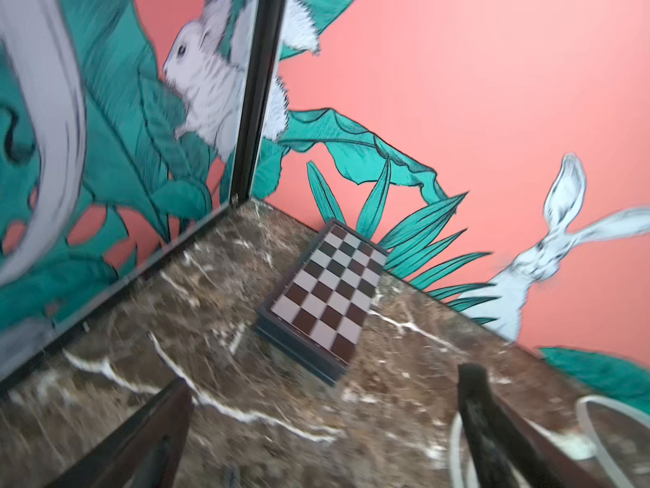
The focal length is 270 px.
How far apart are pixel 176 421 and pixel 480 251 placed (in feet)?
1.678

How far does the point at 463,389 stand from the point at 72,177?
335mm

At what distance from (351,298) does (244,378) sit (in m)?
0.168

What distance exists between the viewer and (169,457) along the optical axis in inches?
3.32

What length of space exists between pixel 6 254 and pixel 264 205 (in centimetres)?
34.5

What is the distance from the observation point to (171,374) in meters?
0.285

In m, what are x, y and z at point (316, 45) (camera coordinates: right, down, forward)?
(-0.013, -0.277, 0.401)

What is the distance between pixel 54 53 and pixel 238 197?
0.354 m

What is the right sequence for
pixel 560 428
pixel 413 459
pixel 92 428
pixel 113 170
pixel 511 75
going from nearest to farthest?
pixel 92 428
pixel 113 170
pixel 413 459
pixel 511 75
pixel 560 428

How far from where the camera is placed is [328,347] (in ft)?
1.071

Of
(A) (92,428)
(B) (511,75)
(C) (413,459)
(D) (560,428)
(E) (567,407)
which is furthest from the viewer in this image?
(E) (567,407)

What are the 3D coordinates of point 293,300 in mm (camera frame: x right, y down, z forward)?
(-41, 67, 352)

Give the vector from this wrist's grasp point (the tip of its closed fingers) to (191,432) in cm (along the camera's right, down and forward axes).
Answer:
(-12.5, 11.8, 16.3)

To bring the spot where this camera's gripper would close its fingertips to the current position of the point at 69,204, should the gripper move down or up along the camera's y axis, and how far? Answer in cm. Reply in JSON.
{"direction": "up", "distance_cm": 8.3}

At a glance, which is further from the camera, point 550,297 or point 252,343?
point 550,297

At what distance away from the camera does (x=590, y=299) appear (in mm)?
468

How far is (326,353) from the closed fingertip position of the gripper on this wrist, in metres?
0.237

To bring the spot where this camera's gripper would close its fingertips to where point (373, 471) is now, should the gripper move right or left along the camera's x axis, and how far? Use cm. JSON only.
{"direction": "right", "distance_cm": 5.1}

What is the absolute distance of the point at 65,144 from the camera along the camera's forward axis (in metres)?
0.229

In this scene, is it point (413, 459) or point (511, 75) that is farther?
point (511, 75)

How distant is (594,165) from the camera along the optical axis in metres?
0.375

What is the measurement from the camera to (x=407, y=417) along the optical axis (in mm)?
343

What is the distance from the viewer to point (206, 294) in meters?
0.360

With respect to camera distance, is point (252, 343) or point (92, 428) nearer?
point (92, 428)

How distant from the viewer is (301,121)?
0.464 meters

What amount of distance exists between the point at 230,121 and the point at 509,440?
0.480 metres

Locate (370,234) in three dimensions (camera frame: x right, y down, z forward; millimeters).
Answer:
(87, -18, 531)
